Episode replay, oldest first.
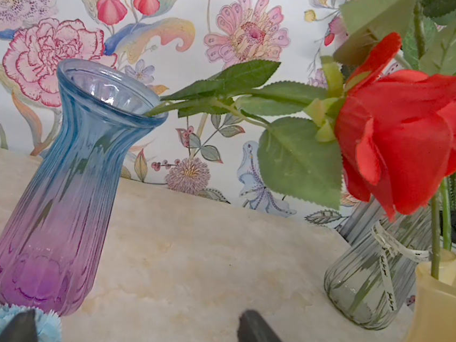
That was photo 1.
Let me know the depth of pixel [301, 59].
approximately 66.3 centimetres

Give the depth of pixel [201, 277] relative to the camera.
approximately 52.0 centimetres

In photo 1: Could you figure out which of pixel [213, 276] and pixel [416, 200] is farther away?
pixel [213, 276]

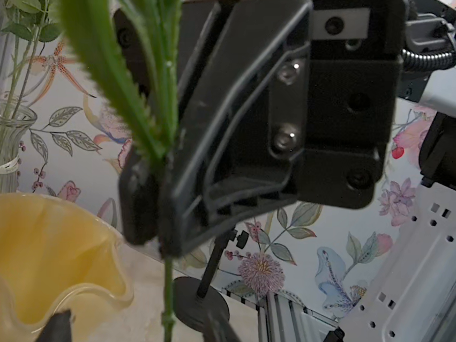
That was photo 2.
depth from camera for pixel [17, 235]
approximately 28.1 centimetres

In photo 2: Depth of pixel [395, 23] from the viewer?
approximately 12.8 centimetres

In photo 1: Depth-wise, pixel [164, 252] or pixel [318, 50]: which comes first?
pixel [164, 252]

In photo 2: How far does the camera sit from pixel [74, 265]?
approximately 30.1 centimetres

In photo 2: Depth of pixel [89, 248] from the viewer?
approximately 30.2 centimetres

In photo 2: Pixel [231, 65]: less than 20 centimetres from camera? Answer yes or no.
yes

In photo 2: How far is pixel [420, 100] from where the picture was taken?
approximately 27.4 centimetres

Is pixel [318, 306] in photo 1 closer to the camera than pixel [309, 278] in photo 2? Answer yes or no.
yes

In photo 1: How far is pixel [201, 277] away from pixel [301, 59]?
approximately 38.6 centimetres

